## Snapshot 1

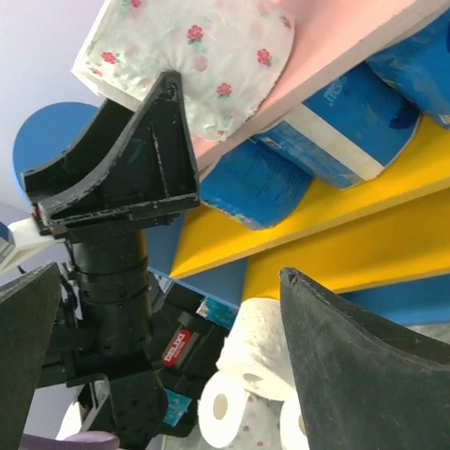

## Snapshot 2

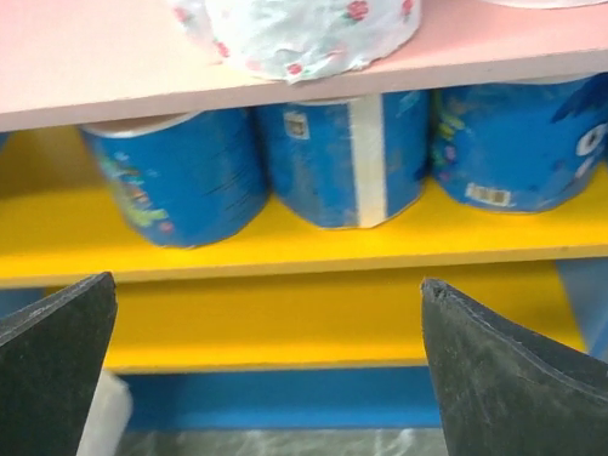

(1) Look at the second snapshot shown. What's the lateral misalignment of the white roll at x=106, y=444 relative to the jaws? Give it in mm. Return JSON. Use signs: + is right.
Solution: {"right_mm": -143}
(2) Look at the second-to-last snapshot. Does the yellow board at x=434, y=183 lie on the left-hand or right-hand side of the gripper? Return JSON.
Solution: {"value": "right"}
